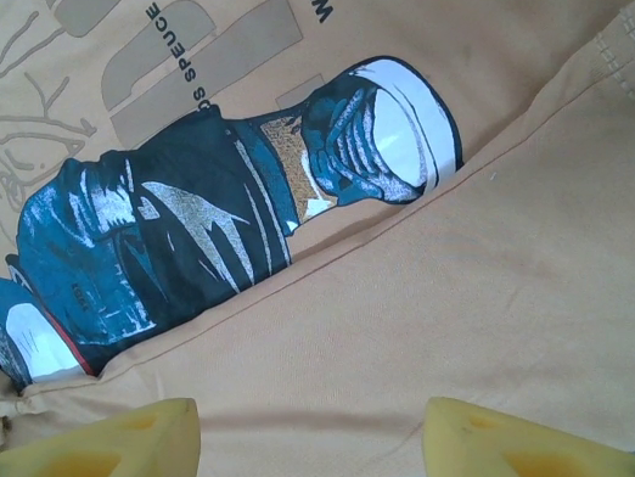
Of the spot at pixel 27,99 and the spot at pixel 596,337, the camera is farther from the spot at pixel 27,99.
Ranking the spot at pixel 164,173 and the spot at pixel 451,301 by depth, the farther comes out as the spot at pixel 164,173.
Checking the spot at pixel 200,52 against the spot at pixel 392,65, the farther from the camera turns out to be the spot at pixel 200,52.
